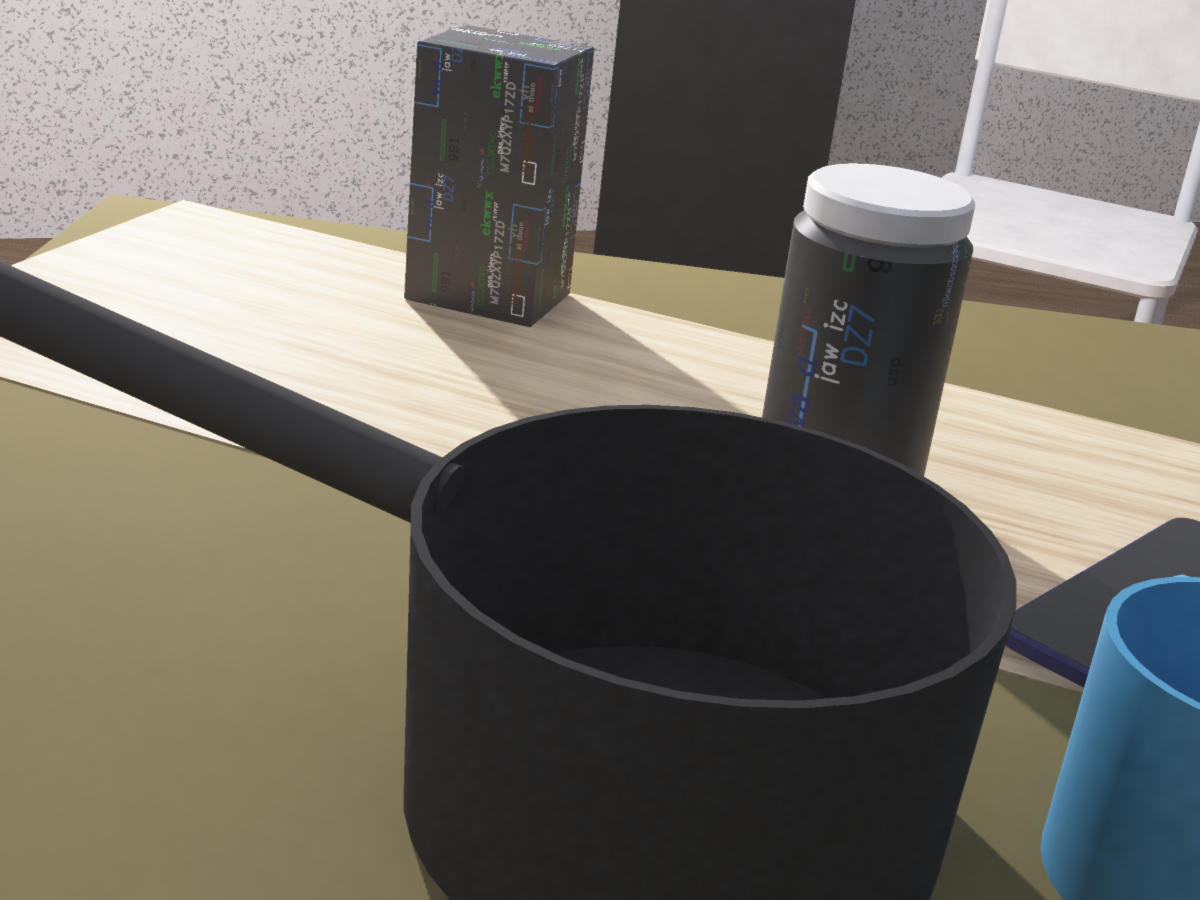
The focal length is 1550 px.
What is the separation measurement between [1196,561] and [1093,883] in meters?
0.236

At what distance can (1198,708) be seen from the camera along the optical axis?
0.403 meters

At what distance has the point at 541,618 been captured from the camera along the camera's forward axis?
527 millimetres

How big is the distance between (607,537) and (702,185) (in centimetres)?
280.6

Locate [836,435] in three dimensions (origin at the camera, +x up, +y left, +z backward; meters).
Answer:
(0.006, -0.097, -0.633)

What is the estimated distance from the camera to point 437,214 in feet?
2.661

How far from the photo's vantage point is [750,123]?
3.197 metres

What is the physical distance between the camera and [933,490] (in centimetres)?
47.6

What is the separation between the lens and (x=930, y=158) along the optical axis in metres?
4.000

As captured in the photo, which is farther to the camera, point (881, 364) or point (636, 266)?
point (636, 266)

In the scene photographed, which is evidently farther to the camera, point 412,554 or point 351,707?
point 351,707

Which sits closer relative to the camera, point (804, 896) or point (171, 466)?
point (804, 896)

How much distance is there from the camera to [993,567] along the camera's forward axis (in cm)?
44.3

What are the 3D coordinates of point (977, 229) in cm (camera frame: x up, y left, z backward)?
(35.0, -60.0, -245.7)

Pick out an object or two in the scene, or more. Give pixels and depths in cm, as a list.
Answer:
- jar (871, 307): 60.8 cm
- pot (647, 597): 53.8 cm

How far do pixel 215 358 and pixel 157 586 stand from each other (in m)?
0.121

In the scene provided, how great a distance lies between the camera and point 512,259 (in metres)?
0.807

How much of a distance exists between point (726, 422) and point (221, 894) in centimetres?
21.5
